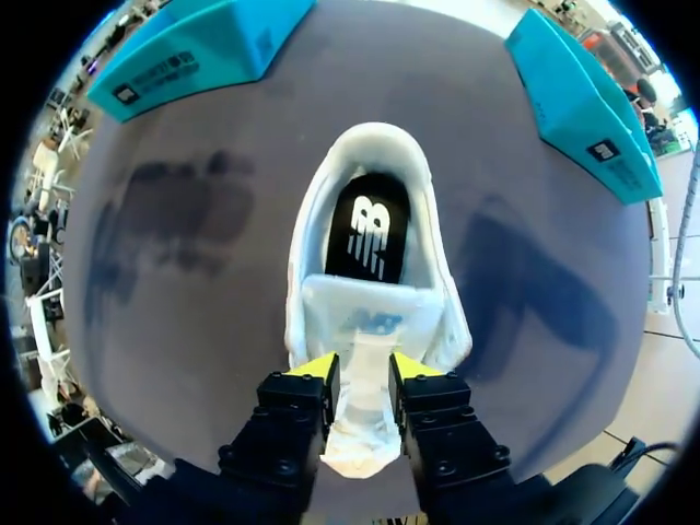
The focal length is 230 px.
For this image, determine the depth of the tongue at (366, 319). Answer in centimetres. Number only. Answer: 12.0
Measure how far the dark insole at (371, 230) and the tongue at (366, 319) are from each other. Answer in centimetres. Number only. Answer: 7.1
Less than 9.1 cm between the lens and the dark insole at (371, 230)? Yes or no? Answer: No.
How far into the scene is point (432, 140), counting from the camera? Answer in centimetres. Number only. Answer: 21.8
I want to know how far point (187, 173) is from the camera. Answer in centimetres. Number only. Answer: 19.7
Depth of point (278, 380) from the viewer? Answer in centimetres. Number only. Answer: 8.5
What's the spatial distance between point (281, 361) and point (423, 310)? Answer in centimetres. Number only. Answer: 15.9
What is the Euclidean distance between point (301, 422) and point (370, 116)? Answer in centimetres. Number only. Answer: 26.8
